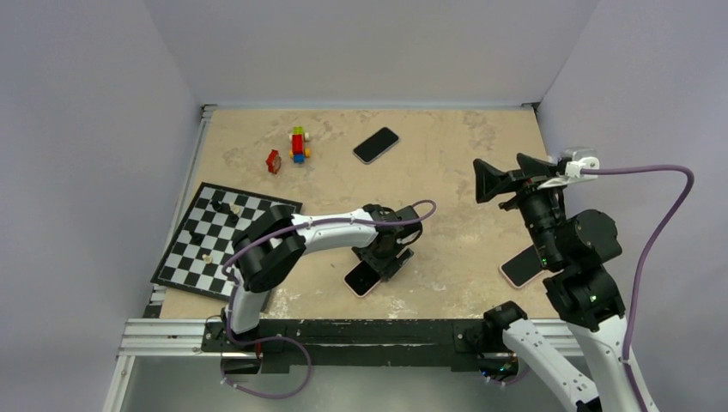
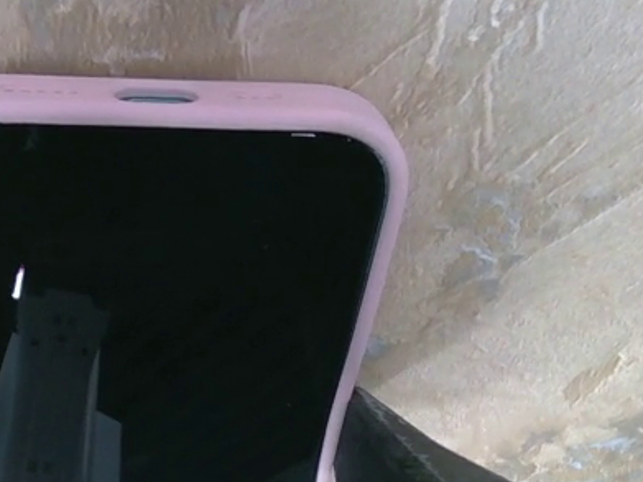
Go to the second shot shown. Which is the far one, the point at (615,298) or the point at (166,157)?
point at (615,298)
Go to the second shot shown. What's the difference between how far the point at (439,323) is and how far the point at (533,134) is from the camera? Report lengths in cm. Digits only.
2.3
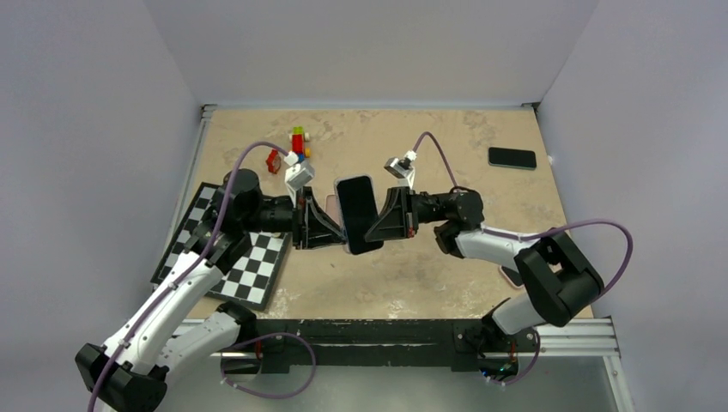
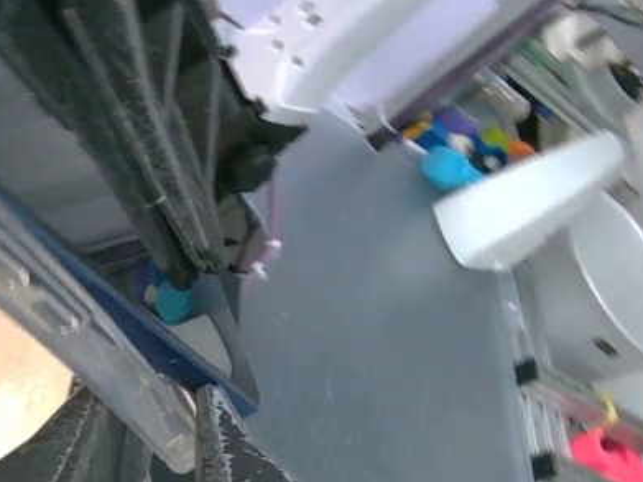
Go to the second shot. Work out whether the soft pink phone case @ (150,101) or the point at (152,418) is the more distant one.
point at (152,418)
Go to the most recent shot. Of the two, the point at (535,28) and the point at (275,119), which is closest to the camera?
point at (275,119)
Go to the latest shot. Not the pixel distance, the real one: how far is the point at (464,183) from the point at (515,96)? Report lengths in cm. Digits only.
32.7
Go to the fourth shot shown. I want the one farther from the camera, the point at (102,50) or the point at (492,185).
point at (492,185)
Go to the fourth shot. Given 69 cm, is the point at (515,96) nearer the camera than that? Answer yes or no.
No.
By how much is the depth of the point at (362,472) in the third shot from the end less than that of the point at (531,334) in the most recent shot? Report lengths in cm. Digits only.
80.2
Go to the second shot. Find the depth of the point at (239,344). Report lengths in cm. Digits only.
12.2
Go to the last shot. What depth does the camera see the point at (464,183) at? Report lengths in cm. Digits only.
91.5
